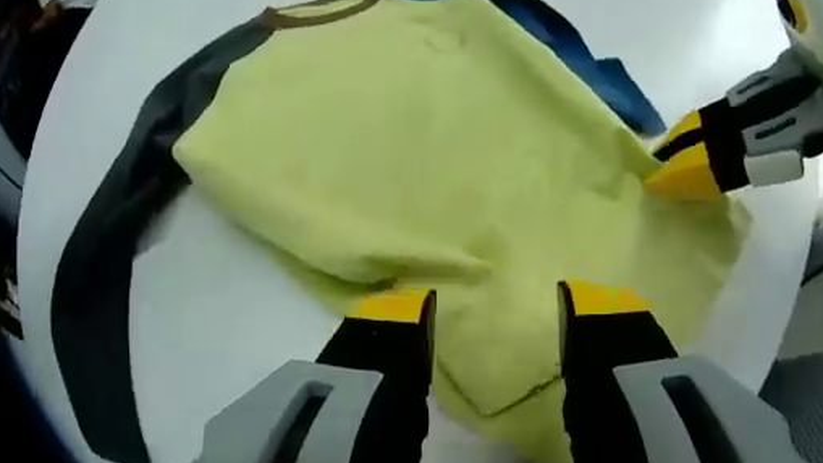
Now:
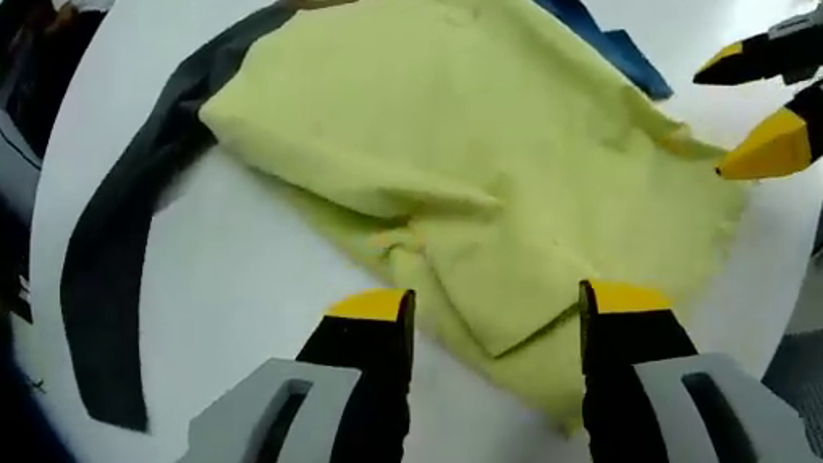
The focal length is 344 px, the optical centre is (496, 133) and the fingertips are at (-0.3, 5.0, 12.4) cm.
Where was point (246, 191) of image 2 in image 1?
[224, 242]
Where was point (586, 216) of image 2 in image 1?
[576, 272]
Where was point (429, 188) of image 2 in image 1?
[412, 253]
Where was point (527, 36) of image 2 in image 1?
[516, 67]
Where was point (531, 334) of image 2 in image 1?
[522, 395]
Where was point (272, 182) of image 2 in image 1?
[250, 236]
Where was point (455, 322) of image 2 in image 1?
[447, 384]
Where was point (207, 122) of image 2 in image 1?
[181, 162]
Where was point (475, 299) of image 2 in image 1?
[465, 361]
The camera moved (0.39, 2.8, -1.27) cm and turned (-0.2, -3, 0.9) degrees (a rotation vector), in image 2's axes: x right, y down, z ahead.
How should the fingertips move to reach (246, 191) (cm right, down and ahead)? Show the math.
Match in image 1: (224, 242)
Lens distortion: too large to triangulate
Depth ≈ 16.7 cm
Right of the camera ≈ -15.3 cm
Down from the camera ≈ 3.6 cm
From the fingertips = (right, down, depth) - fingertips = (-15.3, 3.6, 16.7) - (-0.3, 5.0, 12.4) = (-15.0, -1.4, 4.3) cm
If I closed now, would that point be between the fingertips? no
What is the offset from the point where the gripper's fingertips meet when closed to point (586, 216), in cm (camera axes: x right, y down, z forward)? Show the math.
Match in image 1: (576, 272)
Lens distortion: too large to triangulate
Depth ≈ 18.4 cm
Right of the camera ≈ 5.0 cm
Down from the camera ≈ 4.6 cm
From the fingertips = (right, down, depth) - fingertips = (5.0, 4.6, 18.4) - (-0.3, 5.0, 12.4) = (5.3, -0.4, 6.0) cm
If I closed now, would that point be between the fingertips? no
